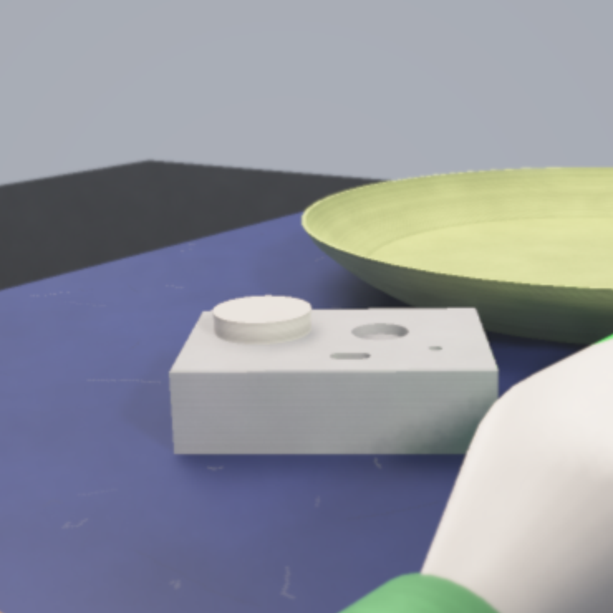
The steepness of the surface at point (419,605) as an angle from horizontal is 1°.
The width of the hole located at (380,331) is 1.7 cm.
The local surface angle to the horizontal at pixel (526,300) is 47°.
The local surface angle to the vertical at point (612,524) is 51°.
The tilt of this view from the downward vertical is 74°.
